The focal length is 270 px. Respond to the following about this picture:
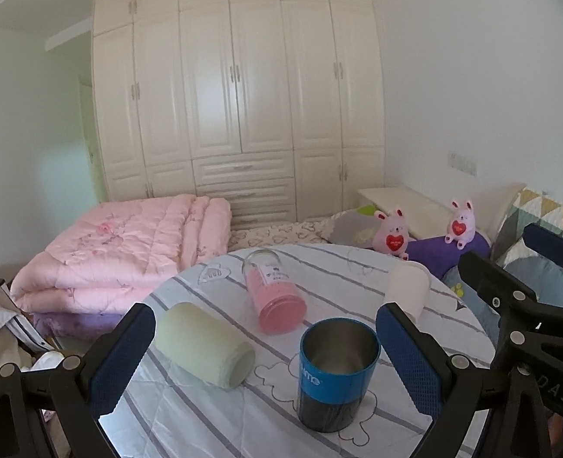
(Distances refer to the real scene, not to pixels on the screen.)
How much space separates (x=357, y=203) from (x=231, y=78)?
139.5 centimetres

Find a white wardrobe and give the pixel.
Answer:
[235, 94]

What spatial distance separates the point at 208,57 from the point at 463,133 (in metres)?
1.761

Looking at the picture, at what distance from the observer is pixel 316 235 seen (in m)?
1.574

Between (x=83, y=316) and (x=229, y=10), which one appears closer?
(x=83, y=316)

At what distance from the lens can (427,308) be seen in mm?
355

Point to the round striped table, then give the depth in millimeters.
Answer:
(226,442), 195 millimeters

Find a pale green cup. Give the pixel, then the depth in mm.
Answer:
(202, 350), 250 mm

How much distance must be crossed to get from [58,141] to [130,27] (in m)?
1.689

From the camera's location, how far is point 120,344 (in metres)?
0.072

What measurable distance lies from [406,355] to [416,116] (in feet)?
6.134

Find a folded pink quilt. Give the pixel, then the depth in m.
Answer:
(131,255), 0.896 m

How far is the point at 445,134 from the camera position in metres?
1.282

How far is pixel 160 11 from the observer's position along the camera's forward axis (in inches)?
54.89

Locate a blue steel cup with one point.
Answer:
[337,372]

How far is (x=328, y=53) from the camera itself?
1.712 metres

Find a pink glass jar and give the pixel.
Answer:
(275,296)

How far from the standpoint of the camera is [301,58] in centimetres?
171.4

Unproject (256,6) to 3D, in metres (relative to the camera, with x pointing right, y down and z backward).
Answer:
(-0.156, -1.678, -1.504)

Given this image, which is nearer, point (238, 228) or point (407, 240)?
point (407, 240)

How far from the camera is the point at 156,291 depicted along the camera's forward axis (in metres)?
0.437

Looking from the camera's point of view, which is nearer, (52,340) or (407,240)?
(407,240)

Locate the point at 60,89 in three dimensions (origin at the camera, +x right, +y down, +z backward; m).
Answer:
(-2.582, -1.673, -2.034)
